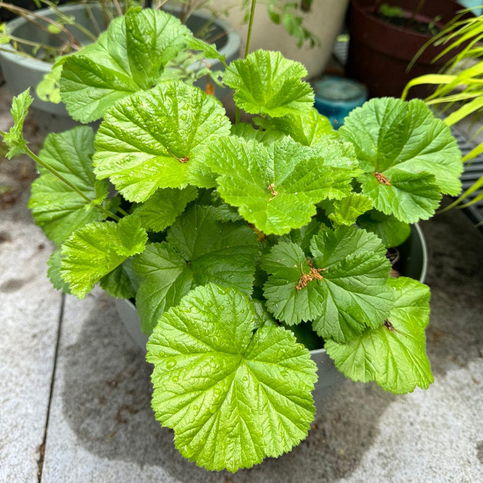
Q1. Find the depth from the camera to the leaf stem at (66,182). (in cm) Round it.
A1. Close to 57 cm.

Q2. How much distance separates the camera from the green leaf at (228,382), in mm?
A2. It's roughly 498 mm from the lens.

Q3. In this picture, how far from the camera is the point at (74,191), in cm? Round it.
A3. It's 60 cm away.

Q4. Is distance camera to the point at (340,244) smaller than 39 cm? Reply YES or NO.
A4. NO

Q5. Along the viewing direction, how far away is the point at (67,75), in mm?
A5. Roughly 565 mm from the viewpoint.

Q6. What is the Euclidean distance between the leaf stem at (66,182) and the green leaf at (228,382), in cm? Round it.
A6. 23 cm

